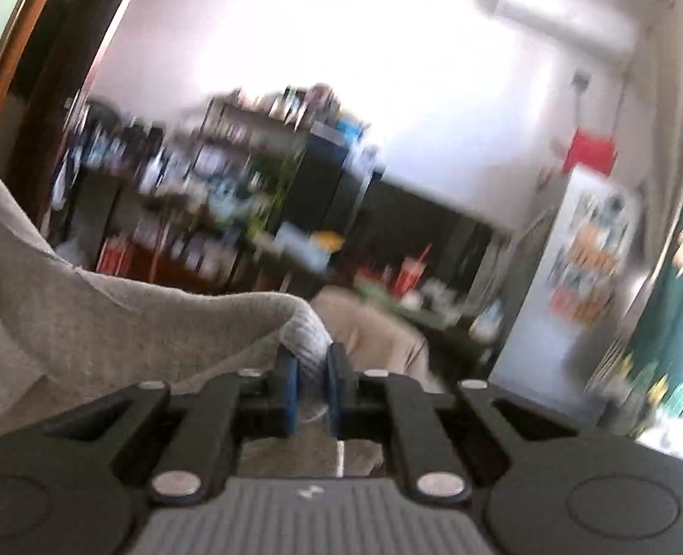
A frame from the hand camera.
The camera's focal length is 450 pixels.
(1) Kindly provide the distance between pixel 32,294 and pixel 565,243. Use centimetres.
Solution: 156.8
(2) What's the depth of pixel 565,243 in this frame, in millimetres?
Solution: 1426
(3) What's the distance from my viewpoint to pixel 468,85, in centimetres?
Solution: 199.1
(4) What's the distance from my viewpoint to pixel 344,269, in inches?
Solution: 70.2
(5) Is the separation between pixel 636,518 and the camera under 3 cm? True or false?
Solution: False
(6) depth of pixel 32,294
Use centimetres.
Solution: 15.3
